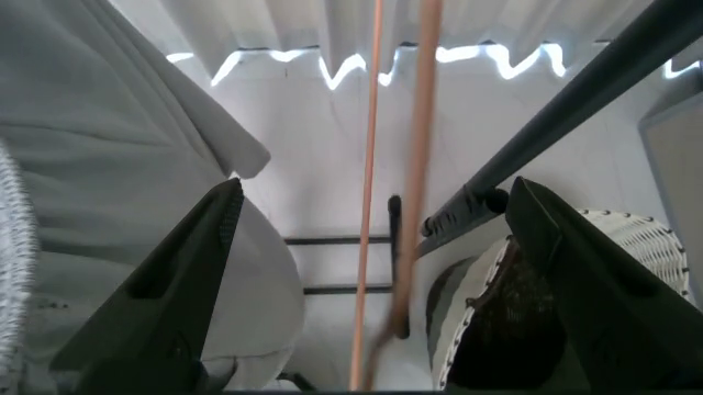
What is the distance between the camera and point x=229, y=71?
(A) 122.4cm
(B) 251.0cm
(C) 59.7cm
(A)
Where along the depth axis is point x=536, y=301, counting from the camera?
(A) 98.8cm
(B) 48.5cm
(A)
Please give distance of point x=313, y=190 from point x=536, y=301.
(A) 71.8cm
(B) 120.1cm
(A)
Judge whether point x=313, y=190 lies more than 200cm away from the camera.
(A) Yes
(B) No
(B)
